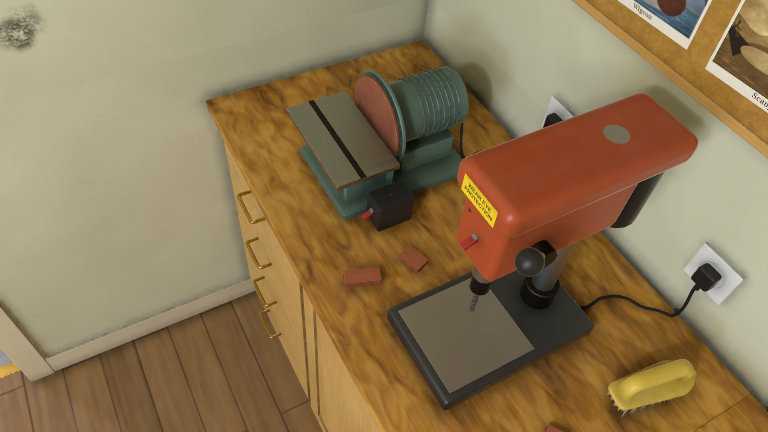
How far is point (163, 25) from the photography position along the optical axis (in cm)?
126.5

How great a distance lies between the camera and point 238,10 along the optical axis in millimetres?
1325

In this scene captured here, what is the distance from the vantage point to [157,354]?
1963 millimetres

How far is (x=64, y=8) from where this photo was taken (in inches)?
45.00

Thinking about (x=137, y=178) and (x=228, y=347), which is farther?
(x=228, y=347)

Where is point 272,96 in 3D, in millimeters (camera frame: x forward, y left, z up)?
(1461, 268, 287)

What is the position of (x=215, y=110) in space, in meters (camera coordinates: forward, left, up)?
(1.418, 0.393, 0.246)

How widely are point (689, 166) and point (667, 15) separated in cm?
25.4

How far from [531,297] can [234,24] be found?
86.3cm

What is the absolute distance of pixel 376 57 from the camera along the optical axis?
5.193 feet

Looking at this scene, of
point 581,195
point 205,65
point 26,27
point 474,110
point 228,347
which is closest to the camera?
point 581,195

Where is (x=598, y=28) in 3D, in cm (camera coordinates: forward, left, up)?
(110.0, -38.8, 33.9)

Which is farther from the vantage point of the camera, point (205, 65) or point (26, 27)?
point (205, 65)

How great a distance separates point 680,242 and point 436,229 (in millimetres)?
452

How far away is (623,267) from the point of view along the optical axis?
1212mm

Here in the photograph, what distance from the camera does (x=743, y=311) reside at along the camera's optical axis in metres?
1.031

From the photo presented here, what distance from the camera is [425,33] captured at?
5.395ft

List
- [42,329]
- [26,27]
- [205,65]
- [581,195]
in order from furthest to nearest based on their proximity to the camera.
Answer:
[42,329], [205,65], [26,27], [581,195]

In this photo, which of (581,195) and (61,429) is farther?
(61,429)

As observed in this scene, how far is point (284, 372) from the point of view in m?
1.953

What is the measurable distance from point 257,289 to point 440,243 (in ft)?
2.224

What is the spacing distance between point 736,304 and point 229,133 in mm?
1063

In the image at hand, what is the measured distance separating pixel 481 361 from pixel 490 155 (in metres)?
0.417
